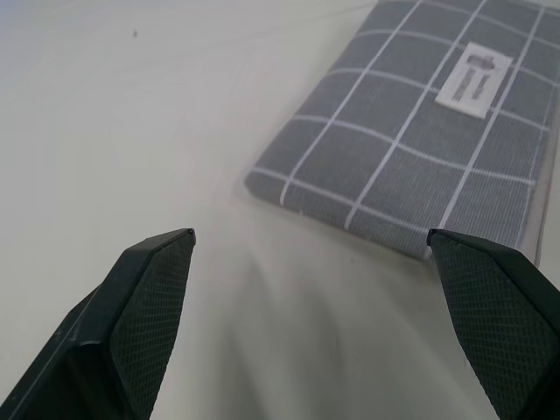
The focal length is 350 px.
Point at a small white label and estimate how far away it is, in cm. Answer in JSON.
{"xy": [471, 87], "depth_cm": 17.7}
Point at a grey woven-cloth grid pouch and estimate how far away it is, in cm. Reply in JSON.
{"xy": [372, 159], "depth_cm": 15.9}
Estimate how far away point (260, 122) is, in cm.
20.1
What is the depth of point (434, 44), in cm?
19.7
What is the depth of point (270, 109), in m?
0.207
